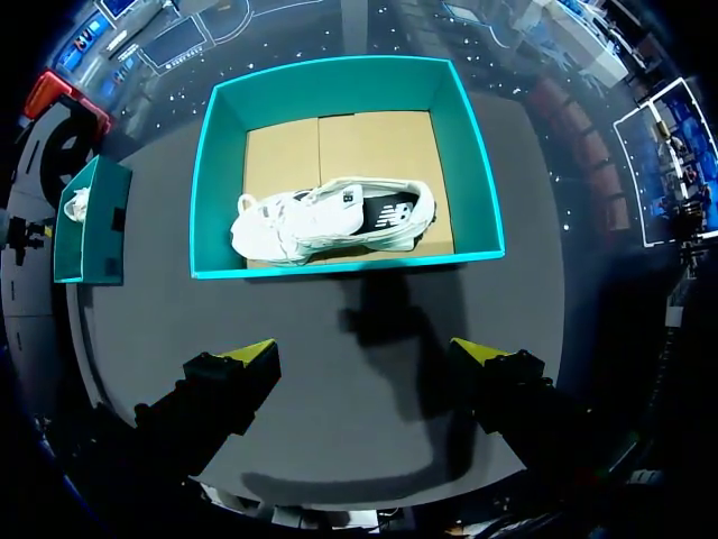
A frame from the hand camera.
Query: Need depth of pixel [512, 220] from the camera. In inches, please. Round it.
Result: Its depth is about 15 inches.
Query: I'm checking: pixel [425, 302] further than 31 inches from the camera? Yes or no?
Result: No.
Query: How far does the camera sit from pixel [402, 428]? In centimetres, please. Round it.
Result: Estimated at 35 centimetres.
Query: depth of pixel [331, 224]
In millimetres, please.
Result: 264 millimetres from the camera.
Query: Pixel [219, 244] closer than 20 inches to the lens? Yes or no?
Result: Yes.
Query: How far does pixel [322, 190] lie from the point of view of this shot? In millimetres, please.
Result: About 274 millimetres.
